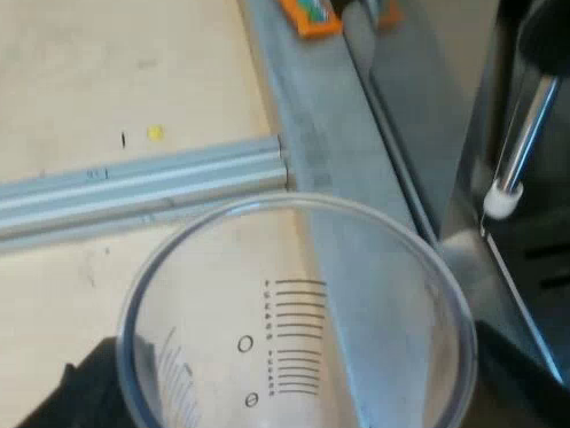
### How far would I have to move to get from pixel <504, 119> to pixel <341, 29> in a straight line (inches)? Tell me briefly.
Around 6.5 inches, point to point.

### how far pixel <69, 413> from pixel <508, 220>
(Unit: inches) Tell me briefly.
10.8 inches or so.

### distance from camera to pixel <539, 118> (inches)? Tell me briefly.
I'd estimate 10.3 inches.

### Depth estimate for pixel <508, 220>, please. (Unit: inches) Tell me briefly.
Pixel <508, 220> sits about 12.9 inches away.

